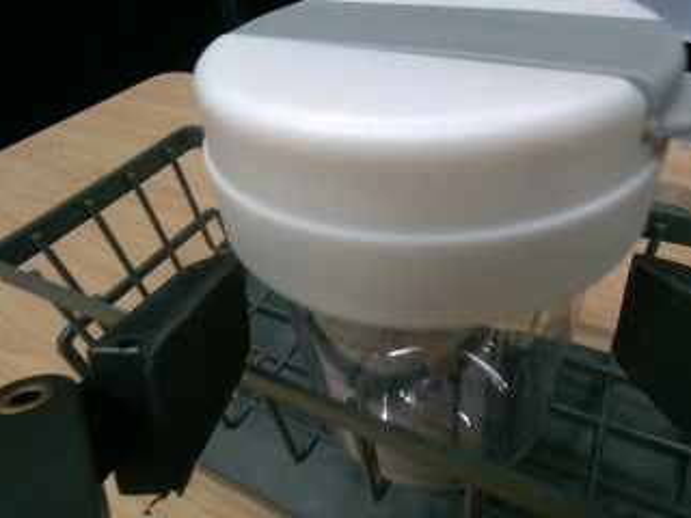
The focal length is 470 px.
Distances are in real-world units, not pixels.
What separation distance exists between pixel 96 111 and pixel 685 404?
57.5 centimetres

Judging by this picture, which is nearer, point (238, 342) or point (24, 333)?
point (238, 342)

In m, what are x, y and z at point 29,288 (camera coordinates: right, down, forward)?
(-0.094, 0.009, 0.148)

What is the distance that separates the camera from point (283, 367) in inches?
8.92

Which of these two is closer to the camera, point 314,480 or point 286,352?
point 314,480

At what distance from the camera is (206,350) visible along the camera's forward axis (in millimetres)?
78

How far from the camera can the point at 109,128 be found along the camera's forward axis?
476mm

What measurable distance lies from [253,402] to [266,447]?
0.073 ft

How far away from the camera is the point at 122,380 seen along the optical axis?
2.58 inches

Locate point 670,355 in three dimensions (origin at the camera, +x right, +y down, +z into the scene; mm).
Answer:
(55, 16, 74)

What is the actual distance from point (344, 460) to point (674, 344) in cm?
14.3

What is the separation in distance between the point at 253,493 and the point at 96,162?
1.142ft

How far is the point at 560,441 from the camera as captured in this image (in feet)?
0.586

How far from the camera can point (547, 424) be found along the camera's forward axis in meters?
0.184

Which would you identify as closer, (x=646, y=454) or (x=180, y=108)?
(x=646, y=454)

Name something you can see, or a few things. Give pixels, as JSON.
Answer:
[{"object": "basket", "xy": [91, 232]}, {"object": "jar", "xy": [437, 216]}]

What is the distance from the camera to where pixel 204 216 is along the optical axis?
22.8 cm

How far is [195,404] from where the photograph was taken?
2.97 inches
